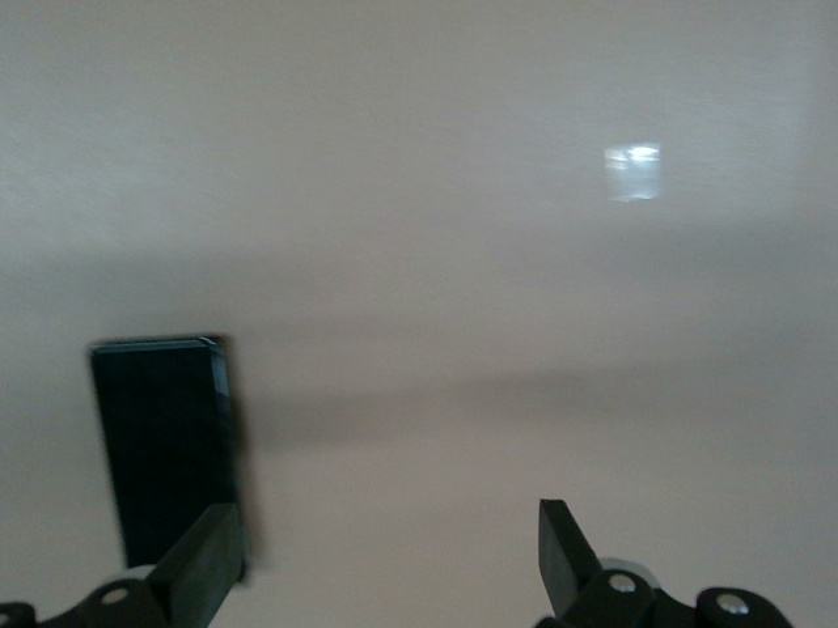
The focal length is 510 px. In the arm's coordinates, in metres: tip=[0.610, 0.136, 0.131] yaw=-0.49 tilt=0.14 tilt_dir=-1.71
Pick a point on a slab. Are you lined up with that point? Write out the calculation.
Slab: pixel (164, 438)
Spot straight below the gripper: (394, 375)
Error right in the image ≈ -0.133 m
Error up in the image ≈ -0.030 m
Image right, in the arm's axes = (cos(yaw), sin(yaw)) = (cos(-0.49), sin(-0.49)) = (0.882, -0.471)
Image up, in the arm's axes = (-sin(yaw), cos(yaw)) = (0.471, 0.882)
Move = error right × image right + error up × image up = -0.133 × (0.882, -0.471) + (-0.030) × (0.471, 0.882) = (-0.131, 0.036) m
New position = tip + move = (0.610, 0.136) + (-0.131, 0.036) = (0.479, 0.172) m
Distance to move = √((-0.131)² + 0.036²) = 0.136 m
Lined up (within 0.02 m)? 0.136 ≥ 0.02, so no
